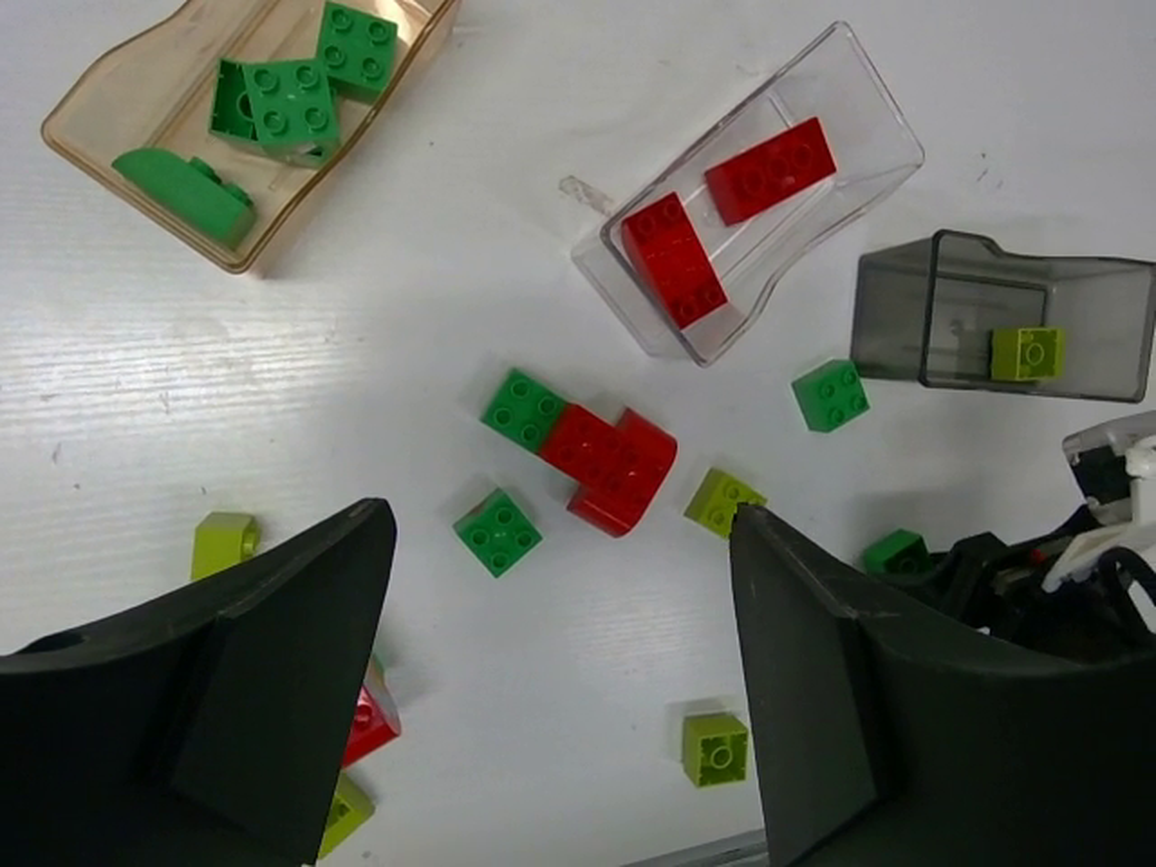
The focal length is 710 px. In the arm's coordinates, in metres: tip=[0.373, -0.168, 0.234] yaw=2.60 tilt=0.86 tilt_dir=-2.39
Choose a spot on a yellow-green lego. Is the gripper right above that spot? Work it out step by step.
Yellow-green lego: pixel (1025, 353)
Where the gripper would land: (437, 444)
Error right in the image ≈ 0.351 m
Error up in the image ≈ 0.053 m
Image right, in the arm's axes = (cos(yaw), sin(yaw)) = (cos(2.60), sin(2.60)) = (-0.857, 0.516)
Image up, in the arm's axes = (-sin(yaw), cos(yaw)) = (-0.516, -0.857)
Move = error right · image right + error up · image up = 0.351 · (-0.857, 0.516) + 0.053 · (-0.516, -0.857) = (-0.328, 0.136) m
Goal = tip + move = (0.373, -0.168) + (-0.328, 0.136) = (0.045, -0.032) m
Length of the move = √((-0.328)² + 0.136²) = 0.355 m
Lined up (within 0.02 m)? 0.355 ≥ 0.02, so no
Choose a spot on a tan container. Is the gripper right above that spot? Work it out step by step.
Tan container: pixel (145, 100)
Where the gripper would land: (437, 444)
Error right in the image ≈ -0.126 m
Error up in the image ≈ 0.154 m
Image right, in the arm's axes = (cos(yaw), sin(yaw)) = (cos(2.60), sin(2.60)) = (-0.857, 0.516)
Image up, in the arm's axes = (-sin(yaw), cos(yaw)) = (-0.516, -0.857)
Move = error right · image right + error up · image up = -0.126 · (-0.857, 0.516) + 0.154 · (-0.516, -0.857) = (0.029, -0.197) m
Goal = tip + move = (0.373, -0.168) + (0.029, -0.197) = (0.402, -0.365) m
Length of the move = √(0.029² + (-0.197)²) = 0.199 m
Lined up (within 0.02 m)? 0.199 ≥ 0.02, so no
